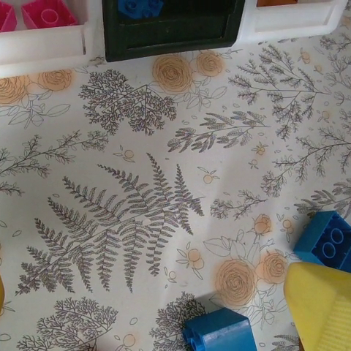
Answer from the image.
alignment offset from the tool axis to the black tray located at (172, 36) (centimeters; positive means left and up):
[-2.5, +7.3]
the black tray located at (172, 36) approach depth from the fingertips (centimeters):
18.7
